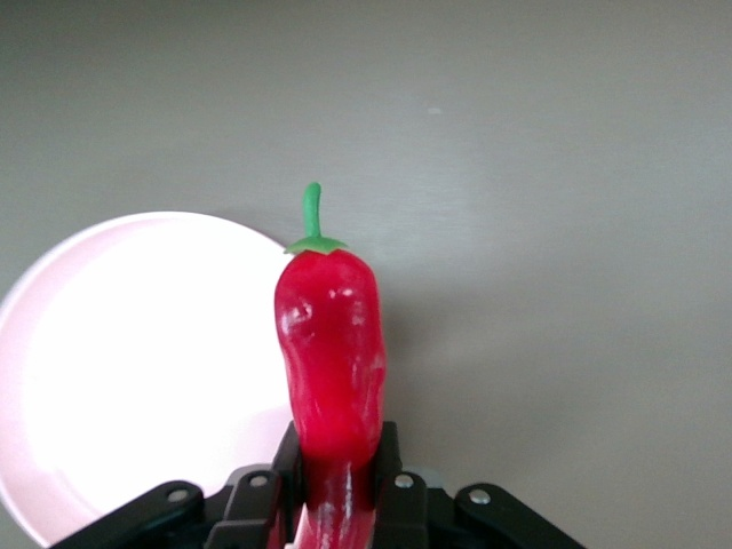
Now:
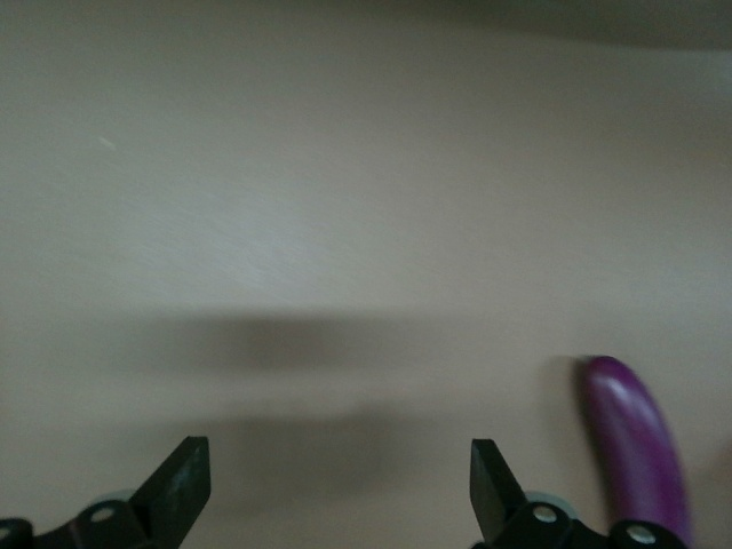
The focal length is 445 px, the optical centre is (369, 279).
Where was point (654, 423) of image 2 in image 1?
out of view
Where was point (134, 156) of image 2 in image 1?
[460, 114]
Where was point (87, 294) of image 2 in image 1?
[460, 247]
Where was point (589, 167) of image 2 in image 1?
out of view
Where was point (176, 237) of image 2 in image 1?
[518, 175]
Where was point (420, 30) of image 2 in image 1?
out of view
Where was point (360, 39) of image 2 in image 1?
out of view
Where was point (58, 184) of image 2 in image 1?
[408, 160]
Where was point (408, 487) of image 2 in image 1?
out of view
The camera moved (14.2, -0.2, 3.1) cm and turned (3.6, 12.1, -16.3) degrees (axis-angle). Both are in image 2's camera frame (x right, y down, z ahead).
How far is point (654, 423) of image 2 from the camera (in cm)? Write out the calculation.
Same point in image 1: out of view, so can't triangulate
Estimated depth ≈ 25.0 cm
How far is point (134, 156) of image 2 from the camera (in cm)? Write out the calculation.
Same point in image 1: (460, 114)
Lens distortion: small
Without the rotation = (460, 114) rotated by (-3.6, -12.1, 16.3) degrees = (402, 167)
Disparity in x = 402 - 134 = 268 px
Pixels from centre = 402 - 369 = 33 px
Depth = (focal length * move right - pixels from centre * move ahead) / disparity = (445 * 14.2 - 33 * 3.1) / 268 = (6319 - 102.3) / 268 = 6216.7 / 268 = 23.2 cm
